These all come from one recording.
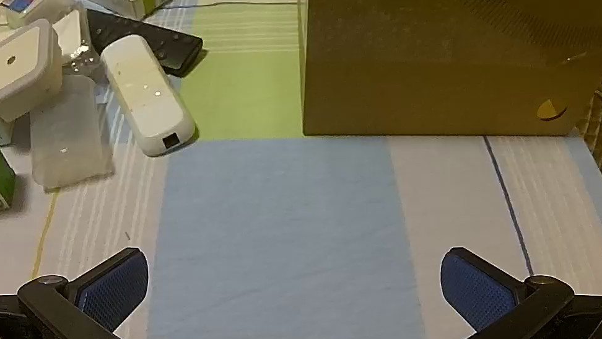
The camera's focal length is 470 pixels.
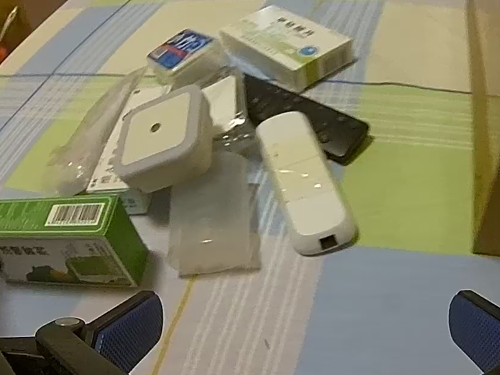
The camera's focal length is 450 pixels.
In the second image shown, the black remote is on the right.
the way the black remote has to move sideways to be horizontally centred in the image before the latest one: right.
